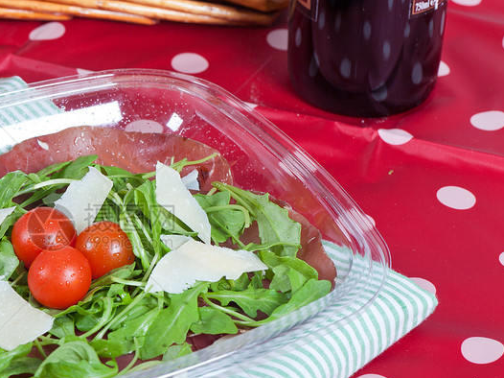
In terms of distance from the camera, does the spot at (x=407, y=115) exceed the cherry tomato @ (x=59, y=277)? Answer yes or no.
Yes.
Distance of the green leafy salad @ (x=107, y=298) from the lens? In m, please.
0.58 m.
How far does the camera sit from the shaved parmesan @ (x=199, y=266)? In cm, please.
59 cm.
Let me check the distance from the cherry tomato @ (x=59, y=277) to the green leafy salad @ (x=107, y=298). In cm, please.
2 cm.
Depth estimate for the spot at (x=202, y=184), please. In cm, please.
66 cm.
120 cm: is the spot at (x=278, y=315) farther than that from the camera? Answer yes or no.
No.
